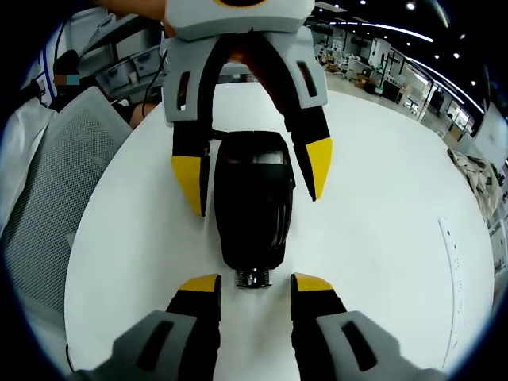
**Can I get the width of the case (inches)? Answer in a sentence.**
The width of the case is 1.6 in.

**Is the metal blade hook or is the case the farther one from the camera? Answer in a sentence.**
In this photo, of the metal blade hook and the case, the more distant one is the metal blade hook.

